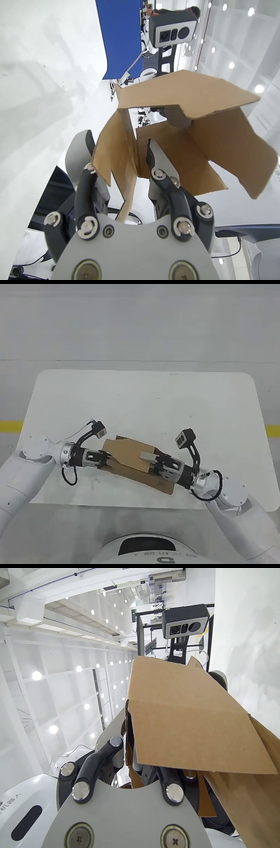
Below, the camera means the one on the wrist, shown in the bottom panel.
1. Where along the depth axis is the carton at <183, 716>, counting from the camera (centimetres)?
That's 8.4 cm.
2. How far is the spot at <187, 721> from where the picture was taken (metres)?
That's 0.081 m.
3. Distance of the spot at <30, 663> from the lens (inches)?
Its depth is about 119.3 in.
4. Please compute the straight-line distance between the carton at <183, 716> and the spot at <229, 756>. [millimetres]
Close to 33 mm.
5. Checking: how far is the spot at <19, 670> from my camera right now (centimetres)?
Somewhere near 273.9 cm.
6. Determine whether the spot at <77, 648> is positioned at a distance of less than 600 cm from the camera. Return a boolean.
true
